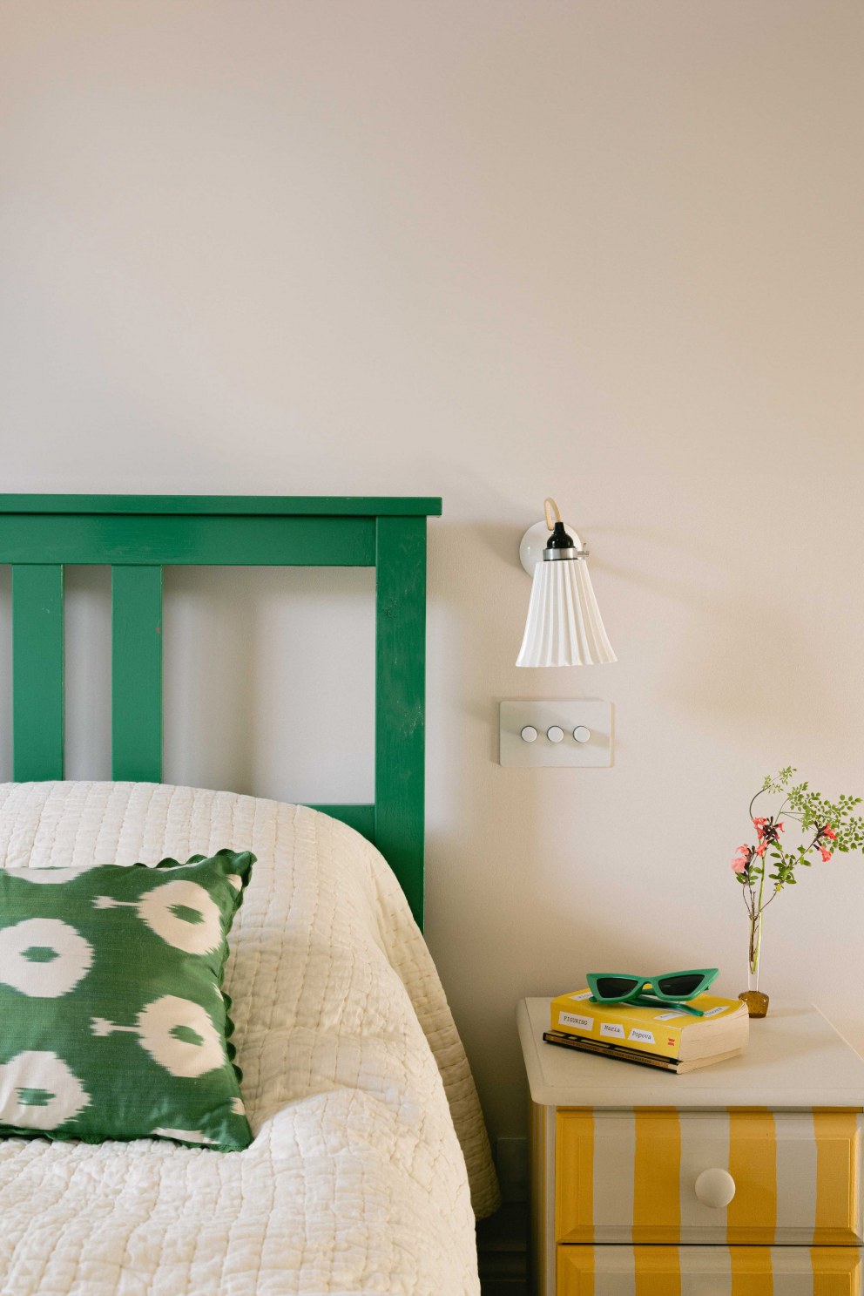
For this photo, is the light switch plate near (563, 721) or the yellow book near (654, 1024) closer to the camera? The yellow book is closer to the camera.
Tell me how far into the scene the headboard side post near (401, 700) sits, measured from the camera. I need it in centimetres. 163.7 centimetres or so.
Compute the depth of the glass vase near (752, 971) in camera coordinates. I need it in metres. Roughly 1.622 metres from the viewpoint.
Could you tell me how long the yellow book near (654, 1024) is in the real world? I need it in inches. It comes to about 8.9 inches.
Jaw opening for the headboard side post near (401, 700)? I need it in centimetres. Close to 5.9 centimetres.
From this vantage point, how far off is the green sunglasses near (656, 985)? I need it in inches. I'd estimate 60.2 inches.
